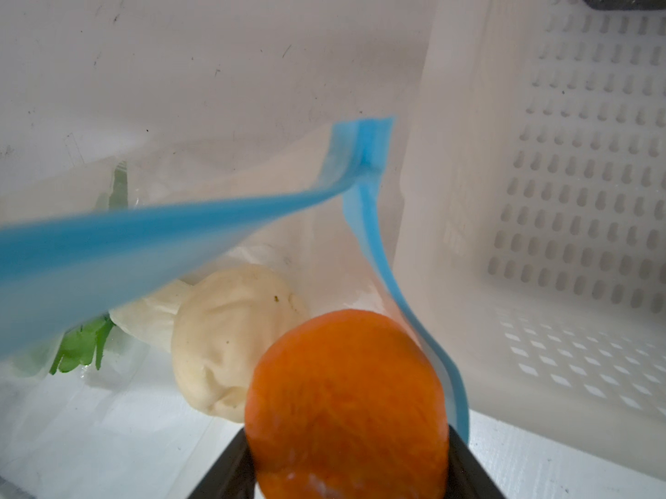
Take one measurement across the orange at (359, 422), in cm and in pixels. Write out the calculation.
Actual span ≈ 5.2 cm
Opposite edges: (245, 422), (446, 422)
Span in pixels = 446 − 245 = 201 px
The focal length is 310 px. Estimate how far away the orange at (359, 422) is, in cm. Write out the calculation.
Depth = focal length × actual span ÷ span in pixels = 310 × 5.2 ÷ 201 = 8.0 cm
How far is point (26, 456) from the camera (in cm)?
29.4
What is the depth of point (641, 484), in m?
0.176
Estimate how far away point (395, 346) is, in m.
0.083
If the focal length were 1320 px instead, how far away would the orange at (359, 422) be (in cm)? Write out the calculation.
Depth = focal length × actual span ÷ span in pixels = 1320 × 5.2 ÷ 201 = 34.1 cm
